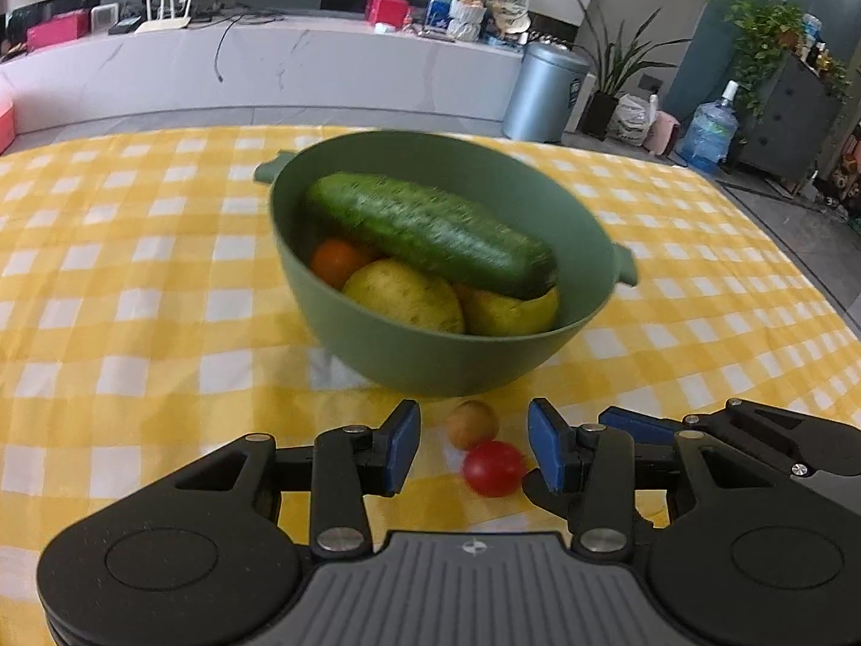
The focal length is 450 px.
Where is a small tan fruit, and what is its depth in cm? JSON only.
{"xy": [471, 423], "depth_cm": 21.2}
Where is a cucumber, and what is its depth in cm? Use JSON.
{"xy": [429, 233], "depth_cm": 19.4}
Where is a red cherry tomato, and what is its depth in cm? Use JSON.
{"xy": [492, 468], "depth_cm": 19.6}
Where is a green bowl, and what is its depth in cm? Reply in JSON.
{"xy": [447, 358], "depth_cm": 18.0}
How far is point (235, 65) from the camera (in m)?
1.19
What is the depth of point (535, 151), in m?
0.54
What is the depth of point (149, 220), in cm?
27.1
